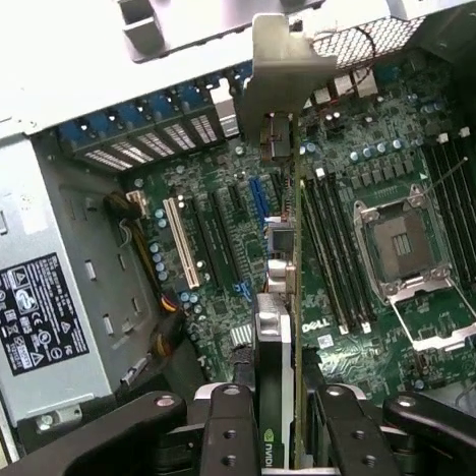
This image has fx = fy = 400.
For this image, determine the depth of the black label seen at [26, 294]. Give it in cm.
about 24.1 centimeters

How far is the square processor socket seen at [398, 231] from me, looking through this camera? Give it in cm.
about 37.6 centimeters

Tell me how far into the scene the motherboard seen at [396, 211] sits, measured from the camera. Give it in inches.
about 14.8 inches

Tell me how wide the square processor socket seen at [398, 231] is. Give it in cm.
about 7.7 centimeters

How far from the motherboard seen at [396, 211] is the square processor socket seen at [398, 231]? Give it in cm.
about 1.9 centimeters

